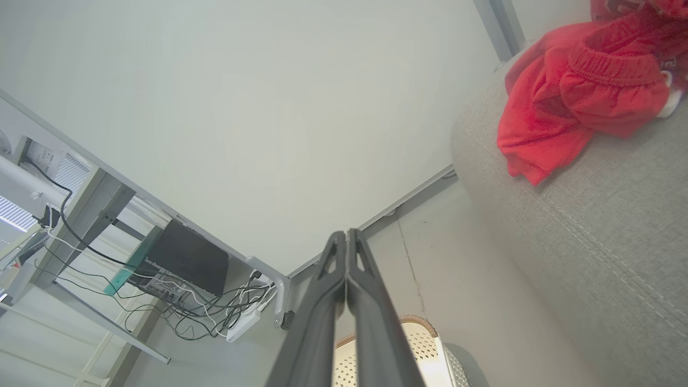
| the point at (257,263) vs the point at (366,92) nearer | the point at (366,92) |
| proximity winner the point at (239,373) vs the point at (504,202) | the point at (504,202) |
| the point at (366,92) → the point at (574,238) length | 578mm |
